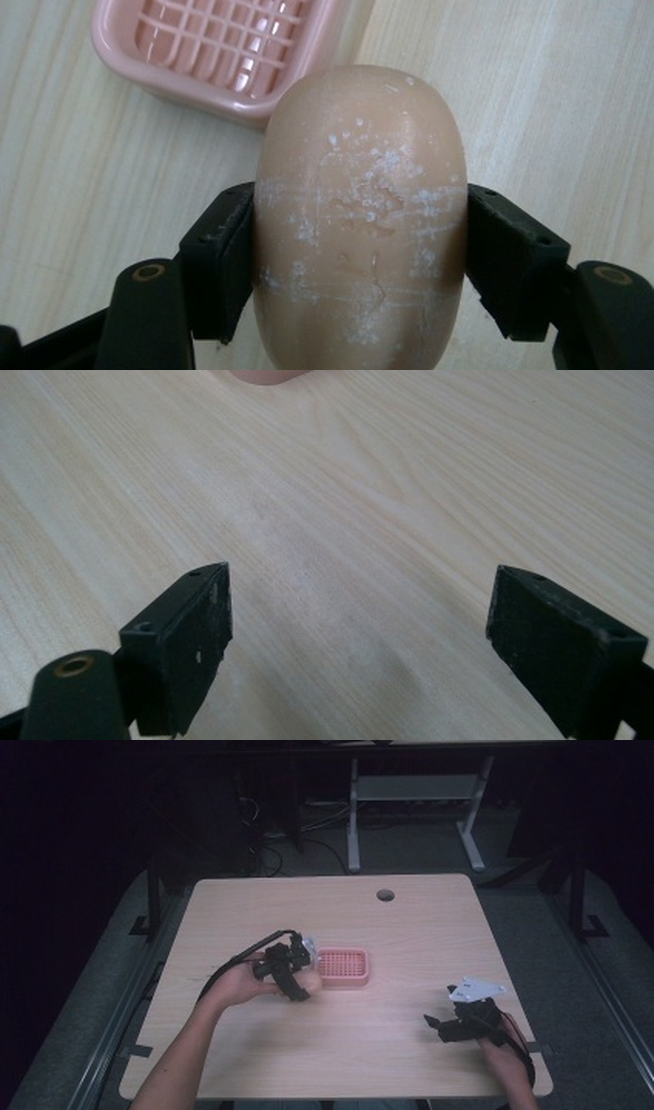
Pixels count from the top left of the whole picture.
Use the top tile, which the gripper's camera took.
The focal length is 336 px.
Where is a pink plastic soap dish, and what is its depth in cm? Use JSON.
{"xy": [219, 49], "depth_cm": 11.7}
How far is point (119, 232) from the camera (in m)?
0.156
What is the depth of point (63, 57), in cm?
15.5
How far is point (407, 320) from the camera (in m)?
0.075
